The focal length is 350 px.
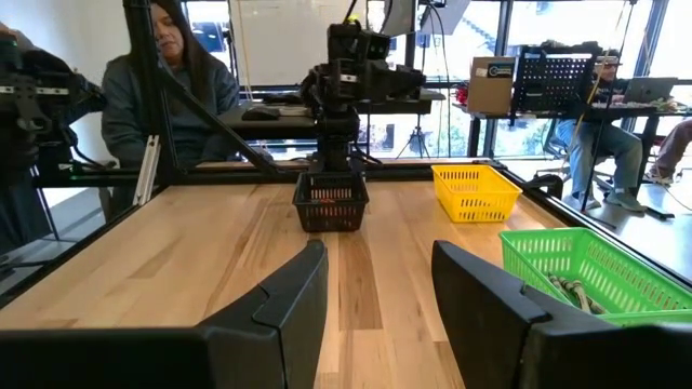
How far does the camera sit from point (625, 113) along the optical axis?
2.364 m

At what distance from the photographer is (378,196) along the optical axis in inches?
26.91

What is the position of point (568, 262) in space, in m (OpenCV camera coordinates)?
(0.258, 0.081, 0.416)

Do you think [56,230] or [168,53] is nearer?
[168,53]

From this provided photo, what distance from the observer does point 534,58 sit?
2128mm

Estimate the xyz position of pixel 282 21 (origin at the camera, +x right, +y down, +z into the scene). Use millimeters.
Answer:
(-530, -1312, 2639)

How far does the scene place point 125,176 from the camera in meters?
0.735

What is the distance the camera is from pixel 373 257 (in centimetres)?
46.9

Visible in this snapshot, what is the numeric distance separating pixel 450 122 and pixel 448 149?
0.846 feet

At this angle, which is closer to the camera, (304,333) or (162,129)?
(304,333)

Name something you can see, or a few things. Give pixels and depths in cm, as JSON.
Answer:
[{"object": "seated person", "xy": [220, 89], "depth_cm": 136.6}]

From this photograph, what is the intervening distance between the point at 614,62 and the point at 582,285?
2463 millimetres

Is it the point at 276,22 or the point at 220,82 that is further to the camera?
the point at 276,22

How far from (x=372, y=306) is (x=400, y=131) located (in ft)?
11.053

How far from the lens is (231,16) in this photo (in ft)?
8.740

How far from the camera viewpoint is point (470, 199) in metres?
0.542

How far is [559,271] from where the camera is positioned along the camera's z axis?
0.417m

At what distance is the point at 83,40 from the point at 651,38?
5.098 meters
